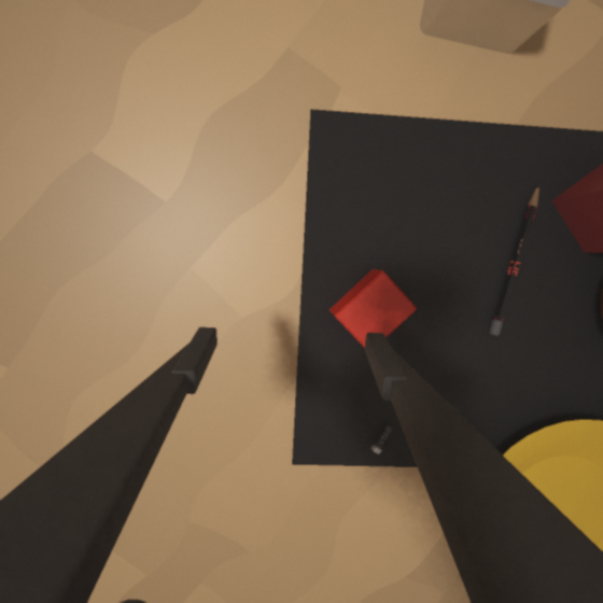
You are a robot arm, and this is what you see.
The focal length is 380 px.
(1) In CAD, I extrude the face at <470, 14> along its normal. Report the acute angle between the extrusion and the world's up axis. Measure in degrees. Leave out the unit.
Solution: 90
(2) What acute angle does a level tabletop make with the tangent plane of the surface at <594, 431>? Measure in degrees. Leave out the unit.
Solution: 24
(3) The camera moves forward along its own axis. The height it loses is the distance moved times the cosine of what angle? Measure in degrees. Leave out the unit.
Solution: 7
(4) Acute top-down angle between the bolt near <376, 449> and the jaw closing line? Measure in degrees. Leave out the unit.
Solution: 62
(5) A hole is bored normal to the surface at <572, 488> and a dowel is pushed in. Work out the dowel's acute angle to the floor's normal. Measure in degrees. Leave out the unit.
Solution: 0
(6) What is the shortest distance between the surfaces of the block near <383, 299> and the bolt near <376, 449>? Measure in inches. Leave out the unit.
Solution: 2.6
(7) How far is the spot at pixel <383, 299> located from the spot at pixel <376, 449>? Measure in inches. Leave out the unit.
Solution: 4.5
